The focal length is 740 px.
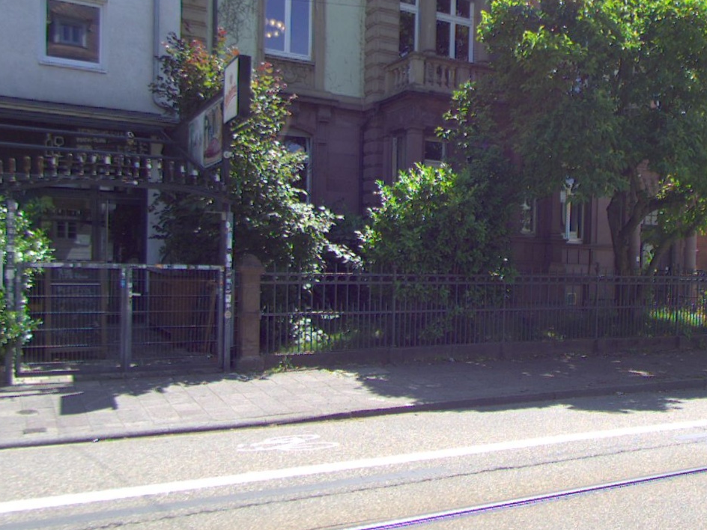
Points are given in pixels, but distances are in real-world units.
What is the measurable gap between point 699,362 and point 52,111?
12.6 m

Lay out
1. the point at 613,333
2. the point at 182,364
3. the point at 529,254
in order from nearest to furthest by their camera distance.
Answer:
the point at 182,364
the point at 613,333
the point at 529,254

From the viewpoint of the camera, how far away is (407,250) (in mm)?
11665

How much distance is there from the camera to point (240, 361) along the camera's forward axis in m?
10.6

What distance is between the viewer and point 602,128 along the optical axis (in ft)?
37.1

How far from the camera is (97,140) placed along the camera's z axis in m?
15.4

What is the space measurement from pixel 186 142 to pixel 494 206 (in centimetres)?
534

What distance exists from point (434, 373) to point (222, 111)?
181 inches

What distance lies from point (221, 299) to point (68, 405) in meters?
2.60

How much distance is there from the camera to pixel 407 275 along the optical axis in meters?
12.6

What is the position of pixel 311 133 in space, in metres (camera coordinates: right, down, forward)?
(-0.92, -2.95, 17.47)

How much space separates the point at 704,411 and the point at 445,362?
428 centimetres

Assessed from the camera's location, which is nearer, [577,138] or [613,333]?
[577,138]

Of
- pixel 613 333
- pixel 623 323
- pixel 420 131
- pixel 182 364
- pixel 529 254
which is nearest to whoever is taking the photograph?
pixel 182 364

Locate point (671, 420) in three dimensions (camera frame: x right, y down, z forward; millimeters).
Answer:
(3339, 1572, 7407)

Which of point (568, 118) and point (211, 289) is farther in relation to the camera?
point (568, 118)

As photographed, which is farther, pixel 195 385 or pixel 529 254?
pixel 529 254

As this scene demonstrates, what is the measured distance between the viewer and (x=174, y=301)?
41.4 ft

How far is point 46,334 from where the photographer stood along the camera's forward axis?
1103cm

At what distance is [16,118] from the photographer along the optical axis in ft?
47.9

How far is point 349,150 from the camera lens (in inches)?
705

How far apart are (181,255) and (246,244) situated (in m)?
1.60

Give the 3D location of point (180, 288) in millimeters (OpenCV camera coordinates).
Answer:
(-2813, 374, 12597)
